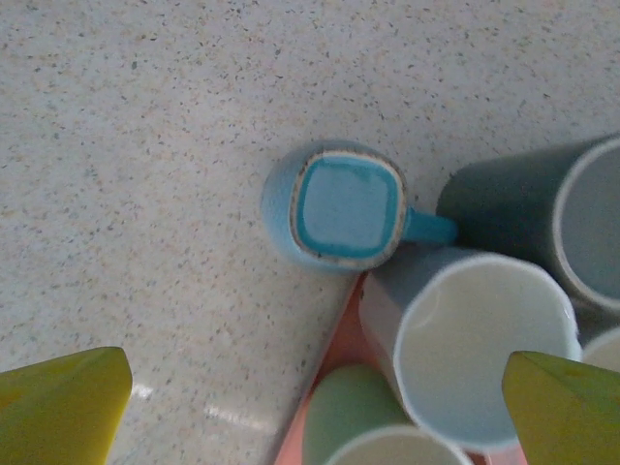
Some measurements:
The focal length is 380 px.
If the dark grey mug at (542, 223) is the target, which direction of camera turn would worsen the aim, left or right?
[a] right
[b] left
Answer: [b] left
Would the NumPy slice img[:, img.shape[1] // 2:] include the dark grey mug at (542, 223)?
[a] yes
[b] no
Answer: [a] yes
